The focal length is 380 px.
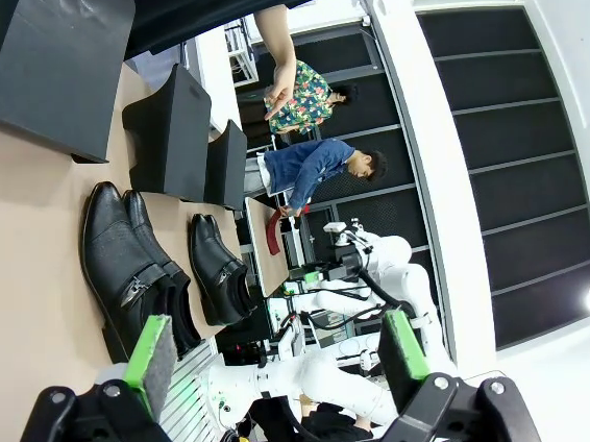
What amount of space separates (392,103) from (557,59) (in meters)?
2.87

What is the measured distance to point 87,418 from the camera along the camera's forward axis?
0.287ft

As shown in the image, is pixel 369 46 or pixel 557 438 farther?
pixel 369 46

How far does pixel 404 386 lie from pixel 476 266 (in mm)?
5125

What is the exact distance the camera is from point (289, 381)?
1036 mm

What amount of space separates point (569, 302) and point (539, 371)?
1.41 metres

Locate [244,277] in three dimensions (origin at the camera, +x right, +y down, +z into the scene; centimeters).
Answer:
(-12.4, 14.0, 91.9)

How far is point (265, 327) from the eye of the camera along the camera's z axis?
2.15 metres

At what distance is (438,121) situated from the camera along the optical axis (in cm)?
482.8

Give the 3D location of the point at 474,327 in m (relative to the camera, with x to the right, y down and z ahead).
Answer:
(2.420, 1.430, 4.556)

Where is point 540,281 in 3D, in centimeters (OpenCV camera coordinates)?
(352.2, 87.4, 458.5)

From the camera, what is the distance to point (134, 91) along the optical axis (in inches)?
26.83

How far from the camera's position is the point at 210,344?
118.9 centimetres

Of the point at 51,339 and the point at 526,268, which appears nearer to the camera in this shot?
the point at 51,339

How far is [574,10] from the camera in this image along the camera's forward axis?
11.735 ft

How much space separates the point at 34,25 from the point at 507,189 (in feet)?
18.03

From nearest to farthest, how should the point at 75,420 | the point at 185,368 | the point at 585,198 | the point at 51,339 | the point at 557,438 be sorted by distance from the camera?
the point at 75,420 < the point at 51,339 < the point at 185,368 < the point at 557,438 < the point at 585,198

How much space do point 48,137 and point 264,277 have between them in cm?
198.2

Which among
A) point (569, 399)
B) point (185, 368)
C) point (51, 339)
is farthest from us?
point (569, 399)

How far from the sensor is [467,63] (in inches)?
192.12

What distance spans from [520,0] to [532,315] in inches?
196.77

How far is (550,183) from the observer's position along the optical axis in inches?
183.44

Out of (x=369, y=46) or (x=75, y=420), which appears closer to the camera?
(x=75, y=420)
